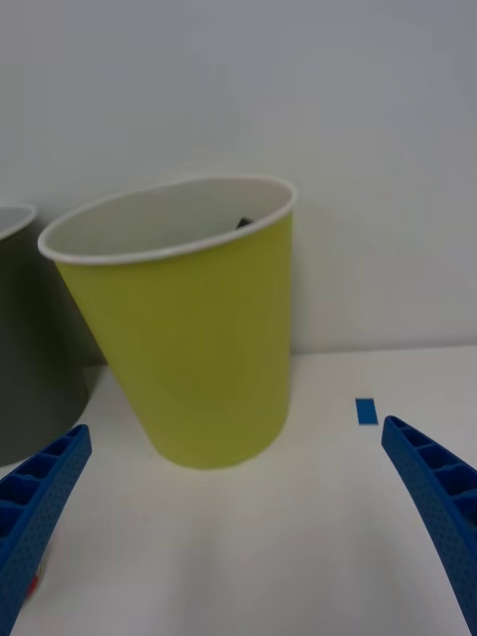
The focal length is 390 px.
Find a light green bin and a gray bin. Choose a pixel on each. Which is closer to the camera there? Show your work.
Light green bin: pixel (194, 328), depth ≈ 26.9 cm
Gray bin: pixel (26, 349), depth ≈ 37.4 cm
Comparison: 26.9 < 37.4
Closer: light green bin
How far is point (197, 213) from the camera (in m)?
0.401
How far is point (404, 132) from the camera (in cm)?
35.7
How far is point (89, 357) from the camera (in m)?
0.537
